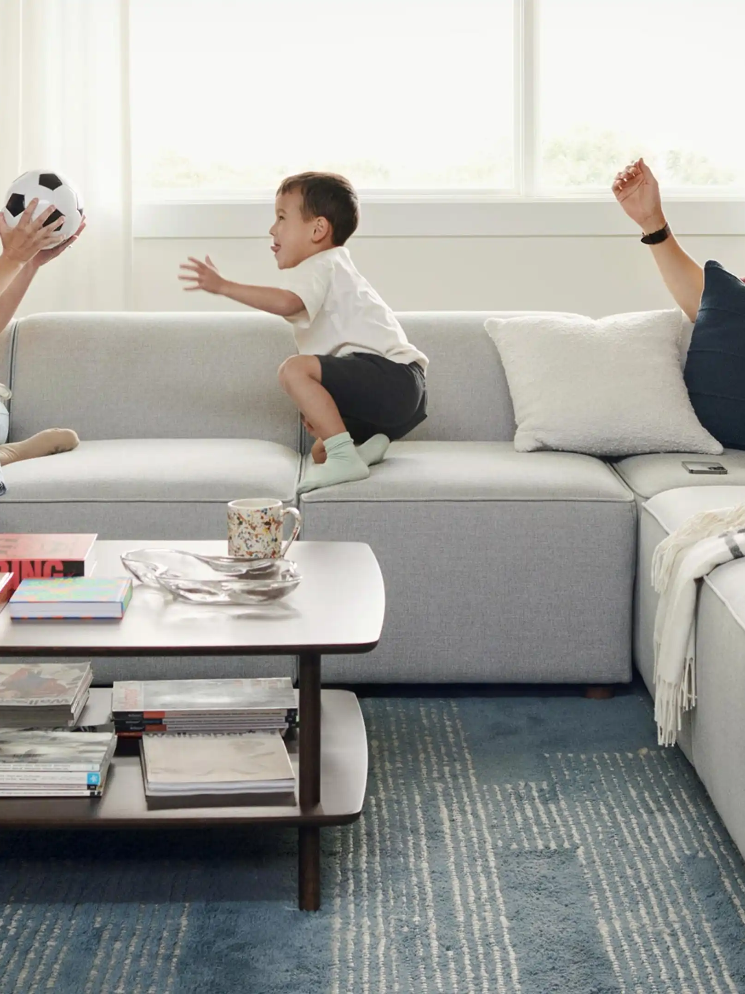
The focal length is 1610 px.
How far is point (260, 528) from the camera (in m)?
2.291
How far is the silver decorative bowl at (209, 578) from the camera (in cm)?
225.4
